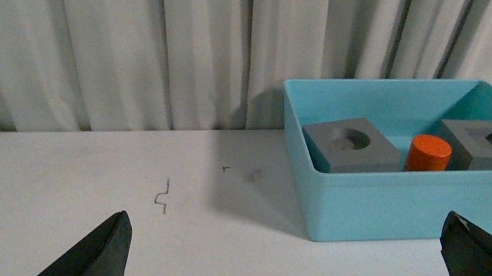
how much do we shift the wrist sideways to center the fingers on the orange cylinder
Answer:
20.5 cm right.
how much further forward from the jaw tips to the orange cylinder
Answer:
About 29.0 cm.
